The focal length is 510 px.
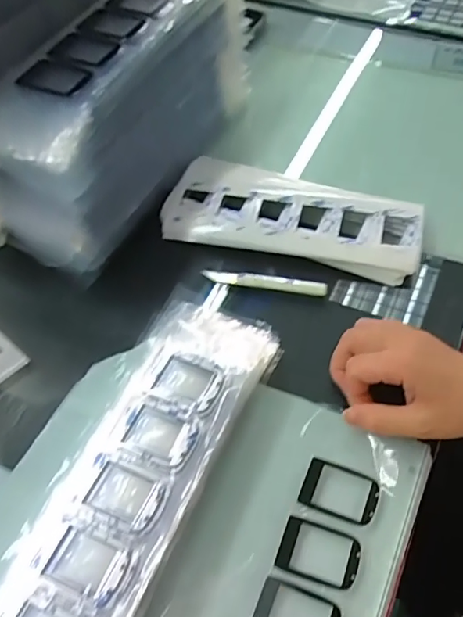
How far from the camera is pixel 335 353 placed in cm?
37.0

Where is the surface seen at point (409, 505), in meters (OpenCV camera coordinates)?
(0.123, 0.136, 0.331)

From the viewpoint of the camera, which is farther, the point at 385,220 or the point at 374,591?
the point at 385,220

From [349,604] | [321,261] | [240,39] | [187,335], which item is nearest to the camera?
[349,604]

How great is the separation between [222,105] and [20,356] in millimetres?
351

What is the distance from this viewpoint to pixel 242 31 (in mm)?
573

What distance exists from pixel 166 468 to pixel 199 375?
0.067m

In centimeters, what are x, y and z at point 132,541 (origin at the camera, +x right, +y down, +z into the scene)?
(-5.7, 13.5, 29.0)

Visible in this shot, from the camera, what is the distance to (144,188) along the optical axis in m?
0.523

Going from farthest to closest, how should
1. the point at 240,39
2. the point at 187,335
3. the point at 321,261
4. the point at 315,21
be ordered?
the point at 315,21 → the point at 240,39 → the point at 321,261 → the point at 187,335

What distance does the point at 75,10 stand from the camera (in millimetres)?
477

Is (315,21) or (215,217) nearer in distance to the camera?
(215,217)

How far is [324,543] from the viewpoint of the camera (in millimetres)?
317

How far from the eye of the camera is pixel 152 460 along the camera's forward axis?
0.317m

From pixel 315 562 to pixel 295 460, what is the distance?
0.068 meters

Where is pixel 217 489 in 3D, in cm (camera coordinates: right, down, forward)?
(-0.9, 12.2, 33.6)

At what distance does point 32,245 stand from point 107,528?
265 mm

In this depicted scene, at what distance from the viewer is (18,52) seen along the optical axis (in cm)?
42.9

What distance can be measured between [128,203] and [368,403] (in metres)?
0.296

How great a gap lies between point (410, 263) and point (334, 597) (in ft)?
0.890

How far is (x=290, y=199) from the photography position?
48.8 centimetres

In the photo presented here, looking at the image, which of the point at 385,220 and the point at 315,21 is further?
the point at 315,21

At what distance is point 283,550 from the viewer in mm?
317
